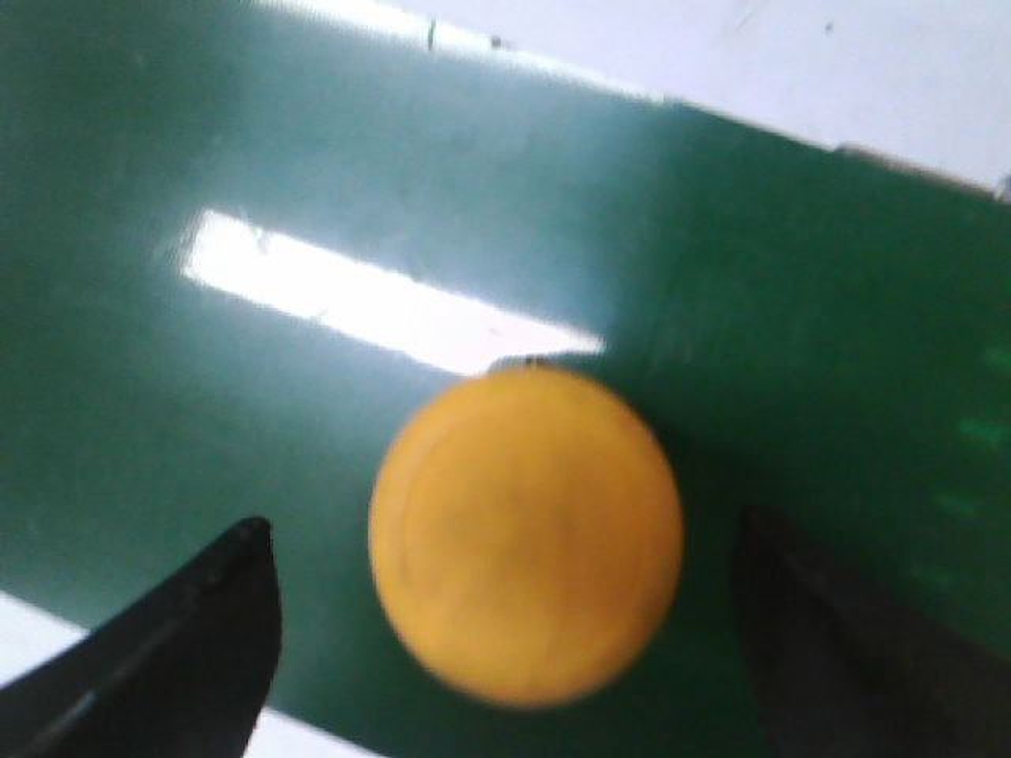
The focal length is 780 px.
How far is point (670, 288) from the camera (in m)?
0.163
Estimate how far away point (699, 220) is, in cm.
16.3
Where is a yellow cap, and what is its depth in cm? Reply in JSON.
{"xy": [526, 531], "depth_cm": 11.2}
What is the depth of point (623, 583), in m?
0.113
